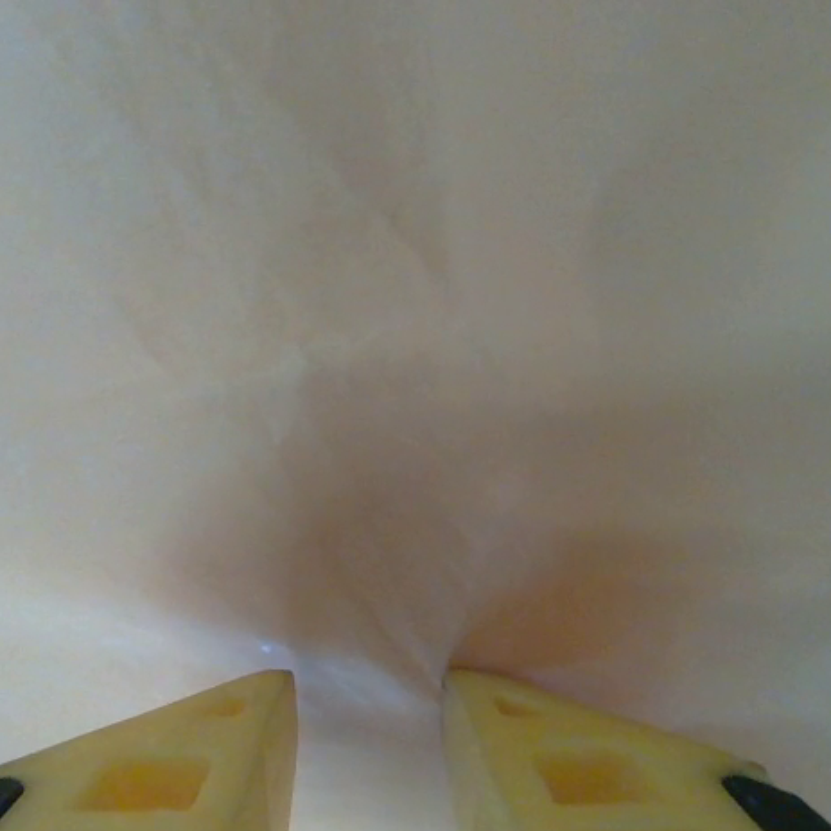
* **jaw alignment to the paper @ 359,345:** Left: 0.2 cm, up: 5.1 cm.
